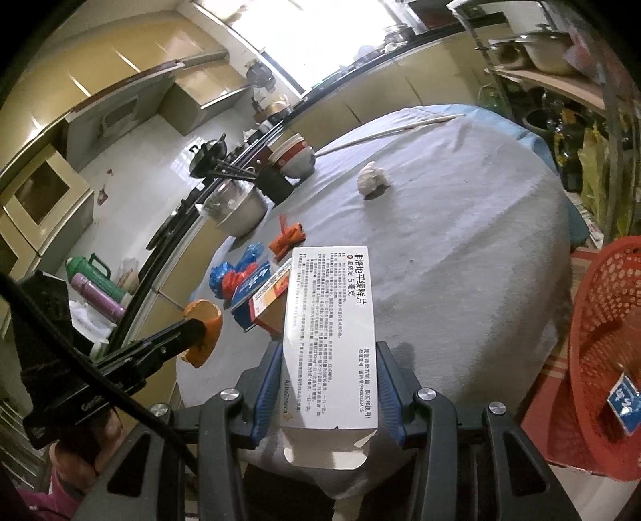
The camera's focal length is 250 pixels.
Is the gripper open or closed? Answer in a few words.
Partly open, around a box

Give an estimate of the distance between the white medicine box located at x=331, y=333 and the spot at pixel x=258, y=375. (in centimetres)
I'd say 4.2 centimeters.

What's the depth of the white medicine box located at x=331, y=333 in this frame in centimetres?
Maybe 11.8 centimeters.

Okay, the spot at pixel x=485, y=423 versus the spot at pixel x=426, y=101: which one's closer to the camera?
The spot at pixel x=485, y=423.

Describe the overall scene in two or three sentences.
This is a wide-angle view of a kitchen with yellowish cabinets, a dark countertop and a bright window. In the middle is a table covered with a pale cloth, holding bowls, small bundles of plastic and a few boxes. A black gripper reaches in from the bottom, and a red plastic basket stands on the right.

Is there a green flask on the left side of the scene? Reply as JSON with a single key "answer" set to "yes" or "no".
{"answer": "yes"}

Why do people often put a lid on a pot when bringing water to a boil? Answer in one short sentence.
A lid traps heat so the water boils faster.

